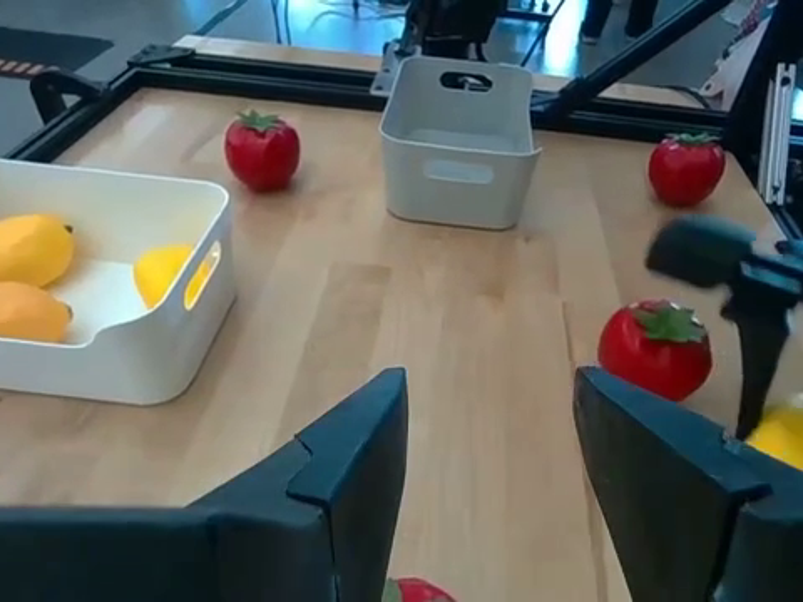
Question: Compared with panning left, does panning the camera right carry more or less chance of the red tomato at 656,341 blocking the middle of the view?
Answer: more

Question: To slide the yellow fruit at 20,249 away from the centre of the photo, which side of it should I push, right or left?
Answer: right

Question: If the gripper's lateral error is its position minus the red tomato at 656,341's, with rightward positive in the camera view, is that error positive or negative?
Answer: negative

